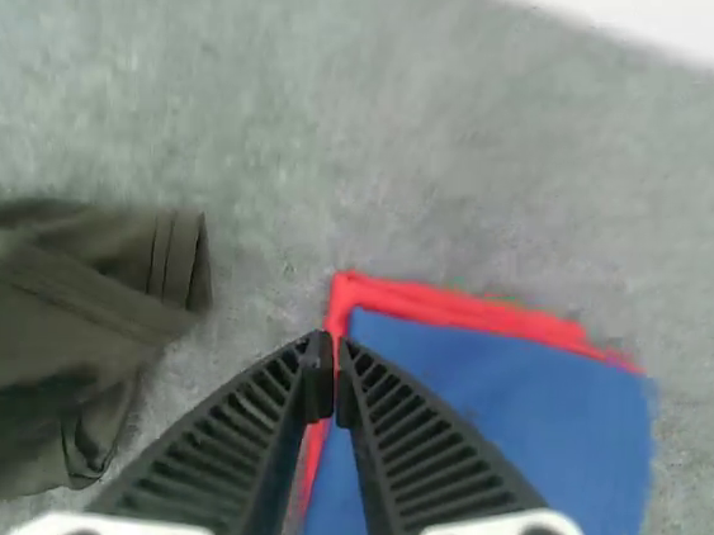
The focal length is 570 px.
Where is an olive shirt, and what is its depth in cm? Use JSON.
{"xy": [76, 290], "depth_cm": 23.6}
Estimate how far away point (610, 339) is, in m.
0.357
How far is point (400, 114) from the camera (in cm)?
34.0
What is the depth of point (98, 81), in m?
0.293
